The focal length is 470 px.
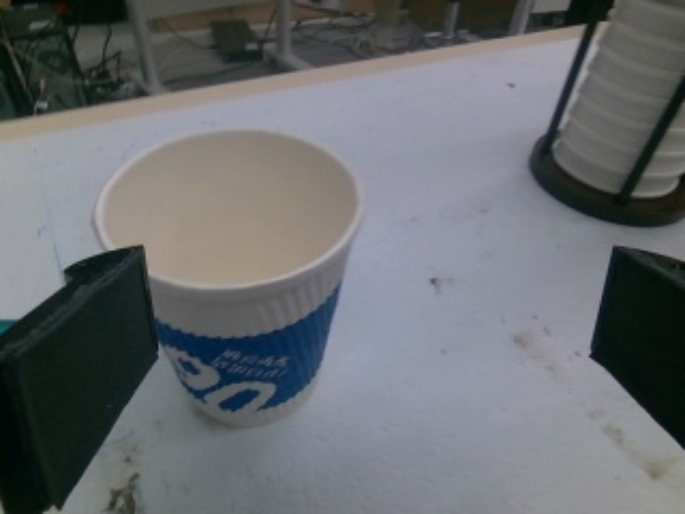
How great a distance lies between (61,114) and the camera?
357 mm

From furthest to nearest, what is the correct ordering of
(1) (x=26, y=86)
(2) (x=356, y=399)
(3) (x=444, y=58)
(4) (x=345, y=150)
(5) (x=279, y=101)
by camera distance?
(1) (x=26, y=86), (3) (x=444, y=58), (5) (x=279, y=101), (4) (x=345, y=150), (2) (x=356, y=399)

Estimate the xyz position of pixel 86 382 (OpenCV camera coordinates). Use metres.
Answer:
(-0.038, 0.019, 0.068)

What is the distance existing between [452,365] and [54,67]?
1.586 metres

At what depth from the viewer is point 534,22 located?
2231 millimetres

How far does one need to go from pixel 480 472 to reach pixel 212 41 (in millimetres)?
2403

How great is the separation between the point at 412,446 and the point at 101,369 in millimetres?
140

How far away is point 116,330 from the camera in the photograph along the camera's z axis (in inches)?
2.95

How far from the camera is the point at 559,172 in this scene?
313 millimetres

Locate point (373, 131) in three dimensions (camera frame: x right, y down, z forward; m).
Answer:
(0.024, -0.098, 0.363)

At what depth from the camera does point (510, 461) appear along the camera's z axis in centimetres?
18.0

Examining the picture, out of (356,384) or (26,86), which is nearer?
(356,384)

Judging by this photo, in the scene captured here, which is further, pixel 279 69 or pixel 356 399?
pixel 279 69

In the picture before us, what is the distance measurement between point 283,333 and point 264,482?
0.067m

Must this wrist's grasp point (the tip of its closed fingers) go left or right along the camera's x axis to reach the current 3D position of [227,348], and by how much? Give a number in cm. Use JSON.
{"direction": "left", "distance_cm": 4.1}

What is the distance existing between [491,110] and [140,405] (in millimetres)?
356

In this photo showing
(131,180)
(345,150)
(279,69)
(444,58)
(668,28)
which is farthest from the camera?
(279,69)

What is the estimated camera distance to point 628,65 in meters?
0.257

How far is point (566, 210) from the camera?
0.303 meters

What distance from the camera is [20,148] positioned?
31.9 cm

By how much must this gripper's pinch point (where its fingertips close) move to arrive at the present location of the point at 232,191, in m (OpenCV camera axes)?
(-0.049, -0.032, 0.064)

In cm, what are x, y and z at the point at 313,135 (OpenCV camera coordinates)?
(-2.2, -9.2, 35.3)

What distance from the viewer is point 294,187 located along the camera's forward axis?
170 mm

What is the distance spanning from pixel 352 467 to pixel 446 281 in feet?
0.369

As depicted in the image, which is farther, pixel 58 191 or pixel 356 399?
pixel 58 191

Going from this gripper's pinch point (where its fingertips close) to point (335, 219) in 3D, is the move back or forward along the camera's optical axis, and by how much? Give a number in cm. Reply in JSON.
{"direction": "forward", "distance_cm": 4.4}

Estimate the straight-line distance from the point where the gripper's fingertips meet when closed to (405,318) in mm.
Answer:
120
